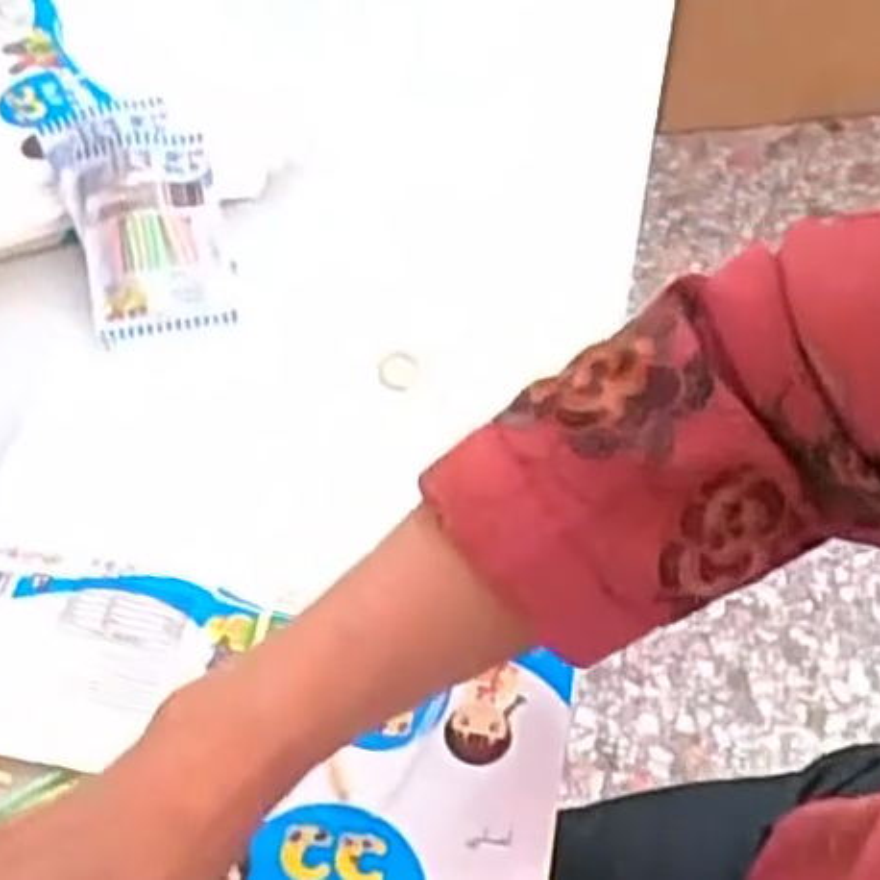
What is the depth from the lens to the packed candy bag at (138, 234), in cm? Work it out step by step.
Opposite edges: (115, 100), (170, 333)
Actual size parallel to the image plane: about 11.6 cm
Size in pixels = sqrt((170 - 115)^2 + (333 - 100)^2) = 239 px
Focal length: about 1250 px
Distance from the camera = focal length * actual size / size in pixels = 1250 * 11.6 / 239 = 60.7 cm
